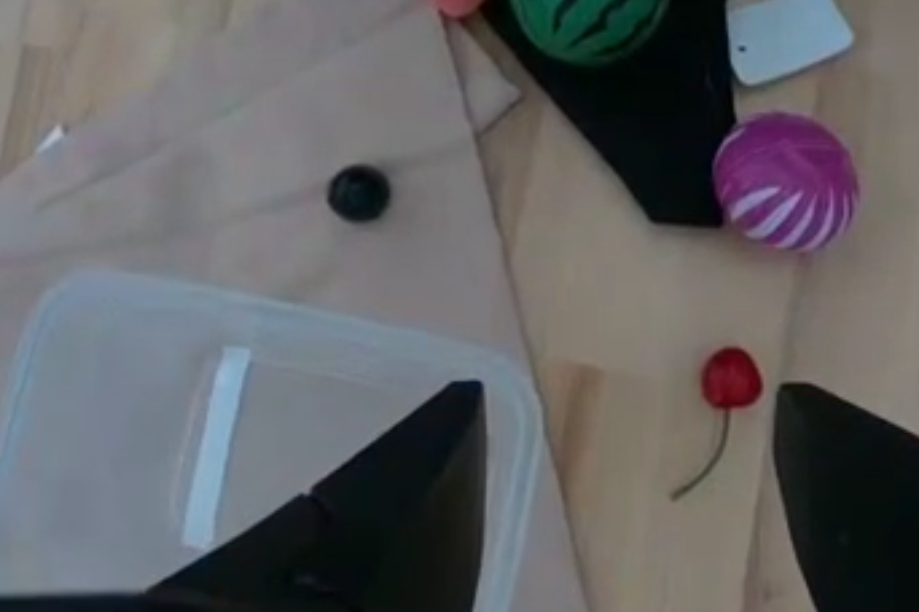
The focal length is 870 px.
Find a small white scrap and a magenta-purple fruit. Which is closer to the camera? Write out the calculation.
Small white scrap: pixel (788, 28), depth ≈ 35.9 cm
Magenta-purple fruit: pixel (785, 183), depth ≈ 30.8 cm
Comparison: 30.8 < 35.9
Closer: magenta-purple fruit
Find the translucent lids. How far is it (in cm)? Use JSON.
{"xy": [350, 422], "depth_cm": 35.4}
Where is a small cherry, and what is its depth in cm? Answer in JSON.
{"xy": [732, 382], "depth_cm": 33.2}
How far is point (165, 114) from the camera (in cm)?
37.4
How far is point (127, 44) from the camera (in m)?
0.39
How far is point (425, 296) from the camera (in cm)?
35.6
